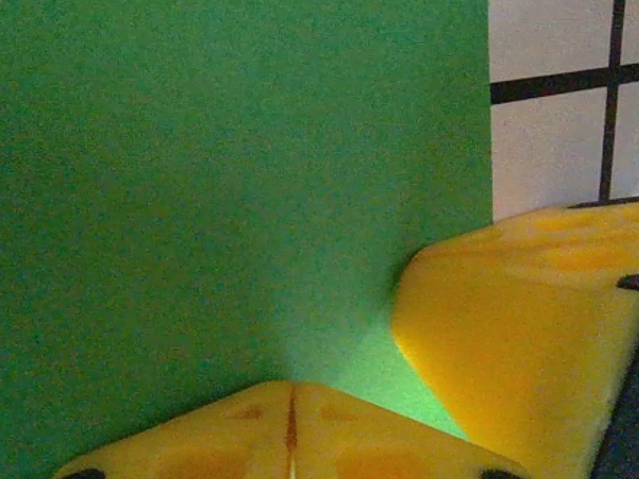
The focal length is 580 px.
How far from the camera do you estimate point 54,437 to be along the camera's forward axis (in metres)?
0.08

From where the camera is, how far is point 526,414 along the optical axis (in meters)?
0.08

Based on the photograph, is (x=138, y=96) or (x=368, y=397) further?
(x=368, y=397)

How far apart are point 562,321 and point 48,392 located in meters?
0.07

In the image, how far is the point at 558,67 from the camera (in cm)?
11.2

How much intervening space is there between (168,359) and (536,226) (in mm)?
68

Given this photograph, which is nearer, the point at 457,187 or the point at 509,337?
the point at 509,337

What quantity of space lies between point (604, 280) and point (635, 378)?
12 mm

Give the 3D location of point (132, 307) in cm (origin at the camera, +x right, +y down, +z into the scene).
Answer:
(-2.6, 0.9, 7.8)

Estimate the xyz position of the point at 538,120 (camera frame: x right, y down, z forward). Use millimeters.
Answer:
(42, -23, 112)

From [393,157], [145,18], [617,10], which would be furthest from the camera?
[617,10]

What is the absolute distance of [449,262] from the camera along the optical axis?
9.4 centimetres

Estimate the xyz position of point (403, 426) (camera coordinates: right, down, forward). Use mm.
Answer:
(11, 24, 77)

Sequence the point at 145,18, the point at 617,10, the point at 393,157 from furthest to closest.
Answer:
the point at 617,10, the point at 393,157, the point at 145,18

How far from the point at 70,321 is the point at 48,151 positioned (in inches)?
0.89

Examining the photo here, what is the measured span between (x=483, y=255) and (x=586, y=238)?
0.02m

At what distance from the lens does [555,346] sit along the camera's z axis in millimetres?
77

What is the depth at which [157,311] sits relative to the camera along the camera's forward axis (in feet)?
0.26

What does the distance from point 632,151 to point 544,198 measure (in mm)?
30

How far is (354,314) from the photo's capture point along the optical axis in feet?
0.33

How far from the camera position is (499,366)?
0.09 meters

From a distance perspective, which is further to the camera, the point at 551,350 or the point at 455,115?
the point at 455,115

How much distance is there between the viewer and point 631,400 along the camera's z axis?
0.07m
